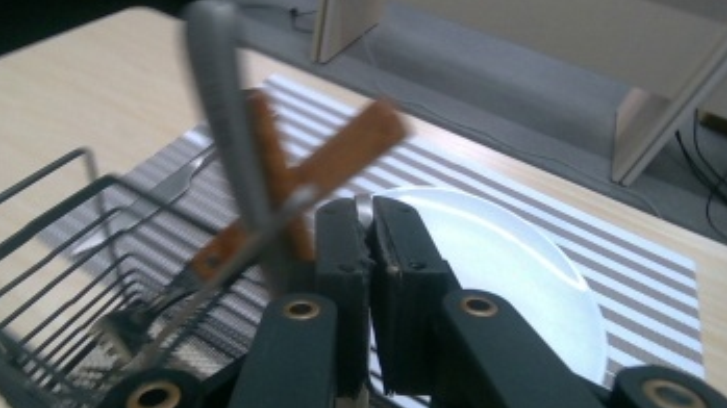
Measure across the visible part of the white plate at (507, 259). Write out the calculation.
True size ≈ 17.5 cm
Opposite edges: (410, 187), (604, 338)
Size in pixels = √((604 − 410)² + (338 − 187)²) = 246 px
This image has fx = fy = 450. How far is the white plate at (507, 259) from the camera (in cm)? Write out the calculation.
Distance = focal length × true size / size in pixels = 450 × 17.5 / 246 = 32.0 cm
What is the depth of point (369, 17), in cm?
206.1
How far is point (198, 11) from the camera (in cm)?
11.8
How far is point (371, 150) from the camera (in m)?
0.142
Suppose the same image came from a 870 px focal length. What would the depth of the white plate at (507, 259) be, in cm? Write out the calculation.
Distance = focal length × true size / size in pixels = 870 × 17.5 / 246 = 61.9 cm
